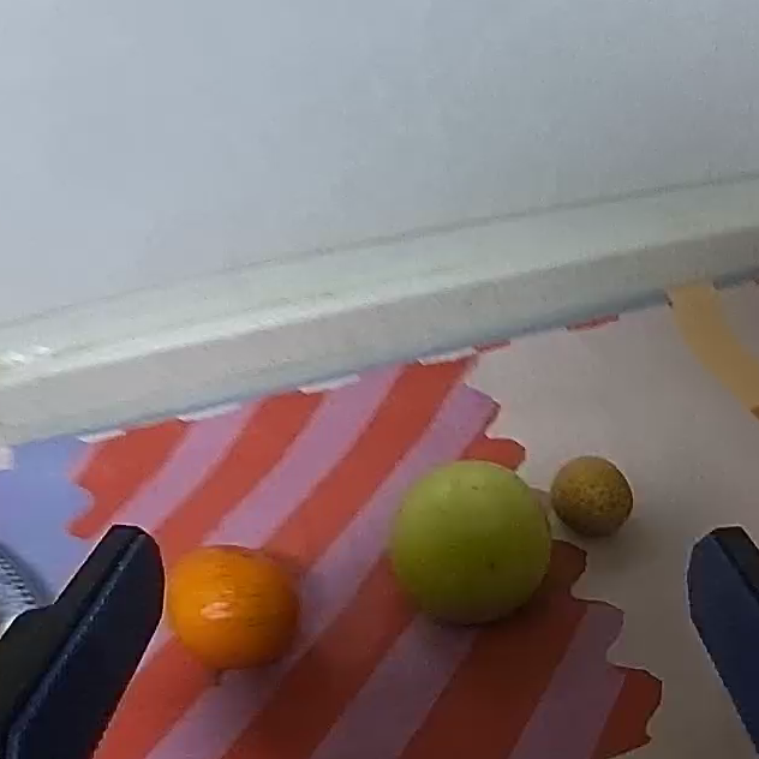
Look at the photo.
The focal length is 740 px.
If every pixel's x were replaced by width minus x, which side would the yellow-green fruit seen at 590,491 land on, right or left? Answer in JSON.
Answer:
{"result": "left"}
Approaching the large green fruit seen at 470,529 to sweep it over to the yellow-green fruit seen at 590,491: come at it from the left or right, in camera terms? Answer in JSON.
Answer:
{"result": "left"}
